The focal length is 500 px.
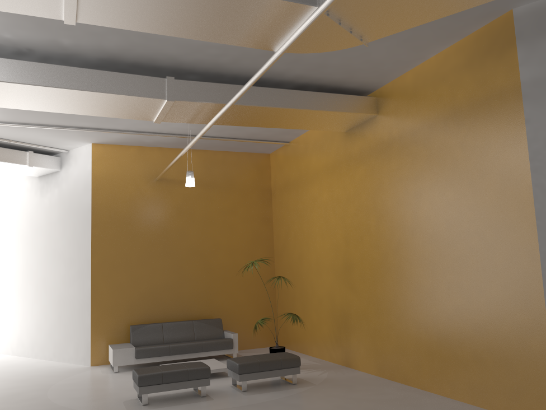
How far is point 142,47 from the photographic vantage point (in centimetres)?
611

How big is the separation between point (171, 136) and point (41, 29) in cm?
440

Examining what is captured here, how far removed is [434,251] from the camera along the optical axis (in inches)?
262

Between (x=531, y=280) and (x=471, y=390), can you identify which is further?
(x=471, y=390)

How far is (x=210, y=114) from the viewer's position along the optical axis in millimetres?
7300

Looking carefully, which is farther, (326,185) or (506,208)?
(326,185)

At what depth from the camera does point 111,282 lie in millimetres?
10099

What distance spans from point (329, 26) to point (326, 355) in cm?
633

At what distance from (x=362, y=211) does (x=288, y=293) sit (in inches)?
132

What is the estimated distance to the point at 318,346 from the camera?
9577 millimetres

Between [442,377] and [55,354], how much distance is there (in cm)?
800

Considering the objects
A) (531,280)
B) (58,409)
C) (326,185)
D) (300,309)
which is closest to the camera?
(531,280)

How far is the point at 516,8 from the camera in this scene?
5.54m

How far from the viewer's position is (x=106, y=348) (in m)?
9.90

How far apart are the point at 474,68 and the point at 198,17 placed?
3.45m

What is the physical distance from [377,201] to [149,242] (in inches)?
201

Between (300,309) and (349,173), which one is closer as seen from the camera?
(349,173)

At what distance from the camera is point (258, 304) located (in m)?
11.3

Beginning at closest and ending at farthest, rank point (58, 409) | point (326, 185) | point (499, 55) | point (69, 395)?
point (499, 55) < point (58, 409) < point (69, 395) < point (326, 185)

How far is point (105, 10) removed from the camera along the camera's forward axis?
448cm

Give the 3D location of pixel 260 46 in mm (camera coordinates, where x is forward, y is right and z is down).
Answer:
(5347, -135, -1702)

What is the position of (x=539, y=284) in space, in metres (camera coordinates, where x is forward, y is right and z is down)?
(5.20, 2.79, 0.83)

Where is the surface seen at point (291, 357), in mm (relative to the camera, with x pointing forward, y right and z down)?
(7513, 284, 2302)
